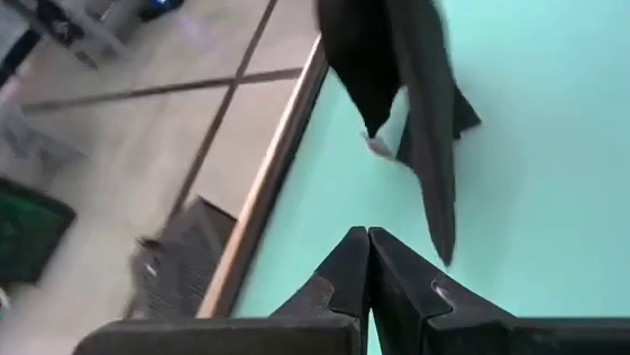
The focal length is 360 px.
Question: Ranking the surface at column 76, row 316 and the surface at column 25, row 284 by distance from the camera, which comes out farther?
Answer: surface at column 25, row 284

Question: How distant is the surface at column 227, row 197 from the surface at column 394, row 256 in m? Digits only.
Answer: 1.67

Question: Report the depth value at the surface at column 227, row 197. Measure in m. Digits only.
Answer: 1.70

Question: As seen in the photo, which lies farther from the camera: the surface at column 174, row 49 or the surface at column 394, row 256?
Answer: surface at column 174, row 49

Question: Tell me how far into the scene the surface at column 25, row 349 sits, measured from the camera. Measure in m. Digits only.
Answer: 1.91

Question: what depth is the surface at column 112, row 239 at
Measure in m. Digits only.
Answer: 2.00

